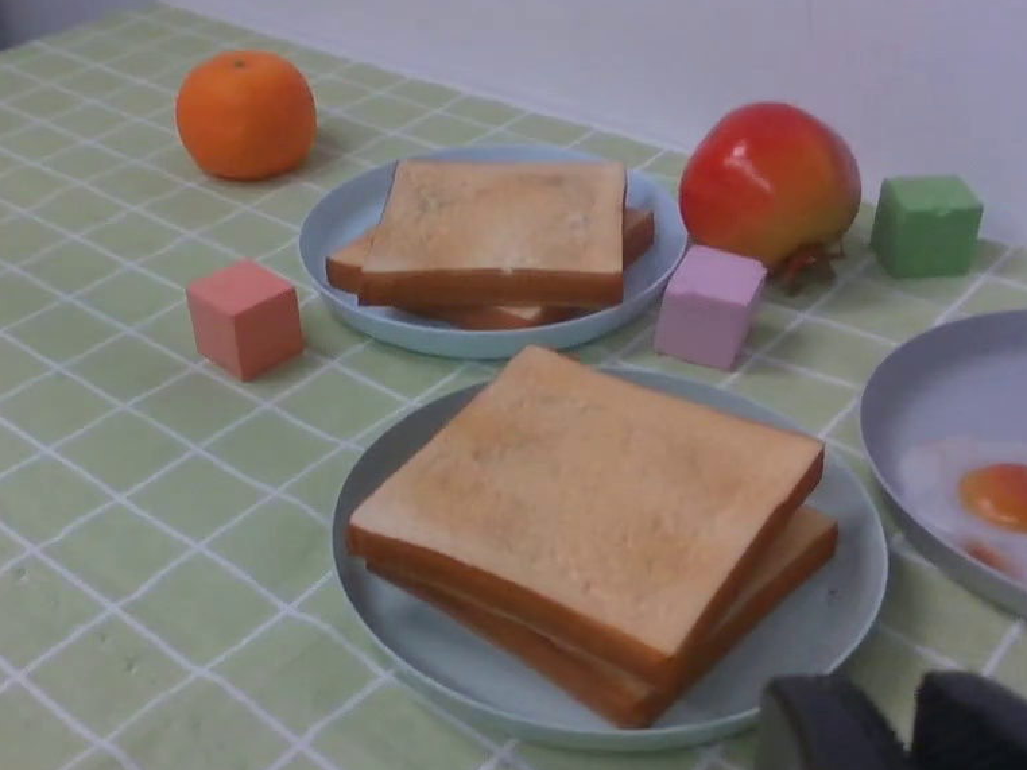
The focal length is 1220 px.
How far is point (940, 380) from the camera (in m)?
0.493
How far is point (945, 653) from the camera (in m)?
0.391
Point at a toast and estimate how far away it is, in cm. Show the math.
Pixel: (595, 502)
Opposite edges: (435, 435), (750, 567)
Size in pixels = sqrt((750 - 435)^2 + (567 - 435)^2) = 342 px
Actual size ≈ 11.4 cm
Distance from the camera = focal length * actual size / size in pixels = 1220 * 11.4 / 342 = 40.7 cm
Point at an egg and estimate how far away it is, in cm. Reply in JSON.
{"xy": [1014, 502], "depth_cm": 42.7}
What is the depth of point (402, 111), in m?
0.752
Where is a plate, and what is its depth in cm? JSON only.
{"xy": [810, 634], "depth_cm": 39.6}
